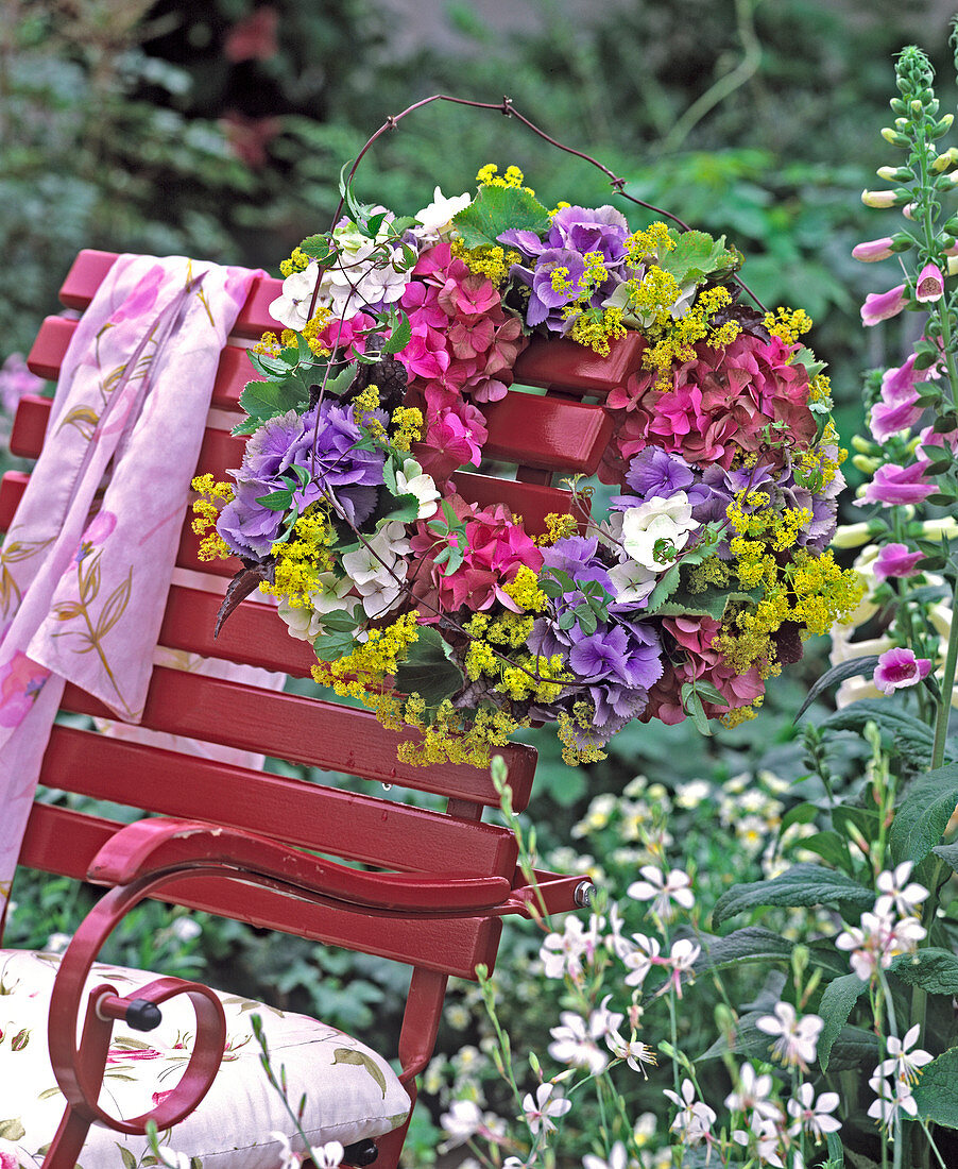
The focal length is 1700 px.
Q: distance between the purple hydrangea bloom at (311, 456) and the yellow flower cluster at (456, 735) (meters)?
=> 0.24 m
What's the camera depth reading for the purple hydrangea bloom at (311, 456) (meters)?
=> 1.18 m
For my depth test, please say which of the red chair armrest at (288, 867) and the red chair slat at (272, 907) is the farther object.
=> The red chair slat
In three-dimensional space, how far apart are the floral wreath at (479, 568) and the dark green leaf at (793, 892) (meters)?
=> 0.33 m
How far from the camera would you say the yellow flower cluster at (456, 735) is (meters)?
=> 1.26 m
What's the distance to the floral wreath from the camera position (meters)?
=> 1.20 m
From where this photo was taken, how far away is the dark green leaf at (793, 892) (meters)?
=> 1.25 m
Tell me how far into the scene the point at (277, 806) sits, measured from the camera. (Unit: meters)
=> 1.36 m
